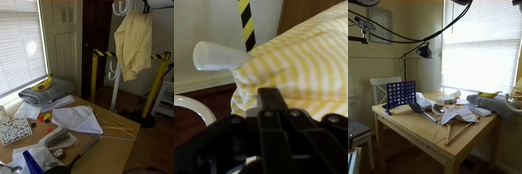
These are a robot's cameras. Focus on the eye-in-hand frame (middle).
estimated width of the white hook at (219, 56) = 1.6cm
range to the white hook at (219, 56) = 15.1cm
